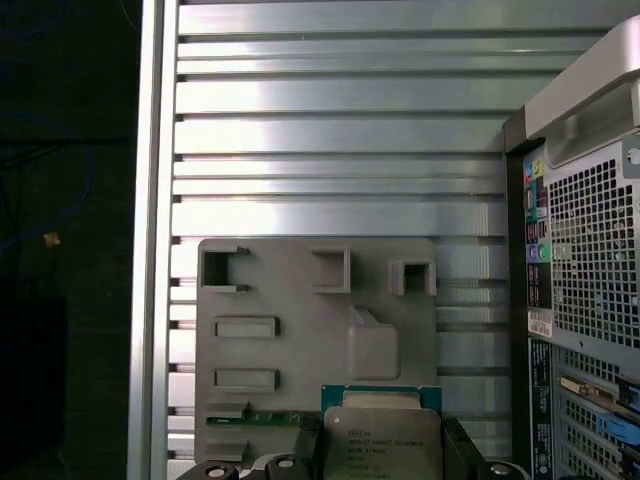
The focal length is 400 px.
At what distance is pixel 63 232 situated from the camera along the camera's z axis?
1.166m

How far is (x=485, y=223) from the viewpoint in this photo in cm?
36.0

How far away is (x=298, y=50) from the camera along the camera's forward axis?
0.374 metres

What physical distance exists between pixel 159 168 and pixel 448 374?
0.329 meters

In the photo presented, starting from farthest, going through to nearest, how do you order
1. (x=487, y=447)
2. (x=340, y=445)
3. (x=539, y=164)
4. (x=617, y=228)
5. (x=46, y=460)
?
(x=46, y=460) > (x=487, y=447) > (x=539, y=164) > (x=617, y=228) > (x=340, y=445)

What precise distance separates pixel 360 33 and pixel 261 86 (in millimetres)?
107

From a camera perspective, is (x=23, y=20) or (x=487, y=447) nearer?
(x=487, y=447)

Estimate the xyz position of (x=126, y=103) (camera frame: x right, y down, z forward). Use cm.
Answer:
(-59.2, -43.2, 119.7)

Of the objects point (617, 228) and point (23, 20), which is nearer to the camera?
point (617, 228)

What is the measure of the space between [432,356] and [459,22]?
1.020ft

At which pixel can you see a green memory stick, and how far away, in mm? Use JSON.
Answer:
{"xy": [266, 418], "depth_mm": 338}

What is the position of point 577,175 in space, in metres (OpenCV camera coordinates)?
(0.177, -0.048, 0.270)

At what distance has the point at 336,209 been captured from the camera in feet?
1.199

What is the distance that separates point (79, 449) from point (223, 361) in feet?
3.571

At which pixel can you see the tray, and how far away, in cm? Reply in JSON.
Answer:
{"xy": [300, 321], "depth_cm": 35.4}

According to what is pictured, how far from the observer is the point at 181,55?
381 millimetres

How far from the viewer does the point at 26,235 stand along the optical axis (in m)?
1.165

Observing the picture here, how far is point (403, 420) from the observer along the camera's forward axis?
121mm

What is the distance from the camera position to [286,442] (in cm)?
34.7

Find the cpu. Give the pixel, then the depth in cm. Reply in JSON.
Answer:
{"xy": [379, 440], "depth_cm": 12.0}
